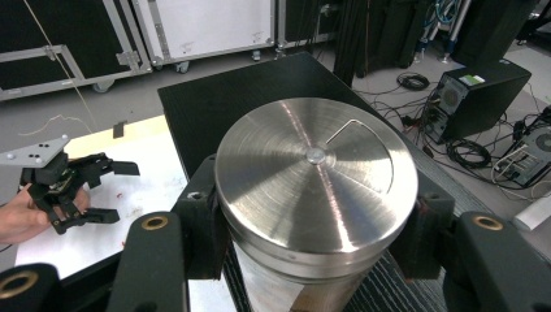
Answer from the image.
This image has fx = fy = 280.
the depth at point (442, 121)? -> approximately 4.8 ft
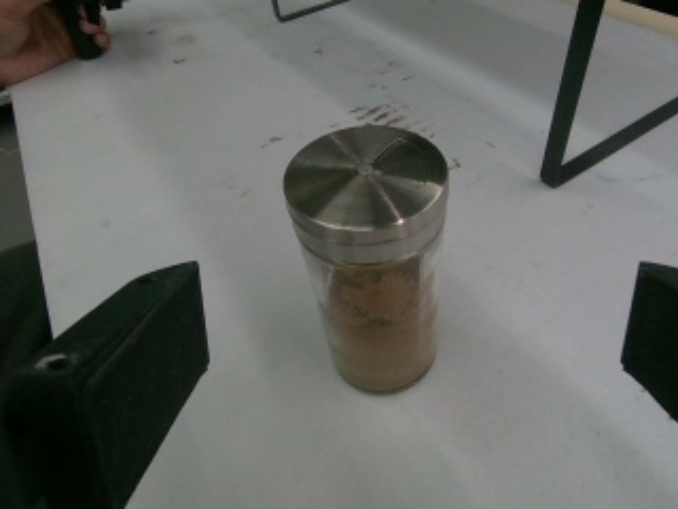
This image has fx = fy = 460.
the depth at point (198, 92)? -> approximately 1.3 ft
